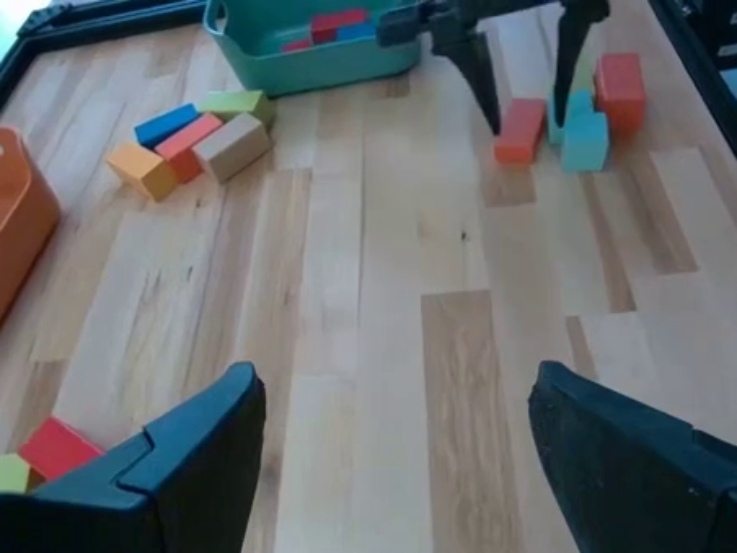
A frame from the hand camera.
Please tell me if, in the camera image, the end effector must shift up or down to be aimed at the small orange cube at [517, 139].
up
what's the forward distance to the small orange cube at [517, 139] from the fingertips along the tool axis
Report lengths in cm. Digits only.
33.7
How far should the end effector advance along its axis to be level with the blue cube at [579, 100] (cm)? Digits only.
33.9
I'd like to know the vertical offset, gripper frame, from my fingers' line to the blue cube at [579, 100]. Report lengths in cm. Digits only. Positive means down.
-6.0
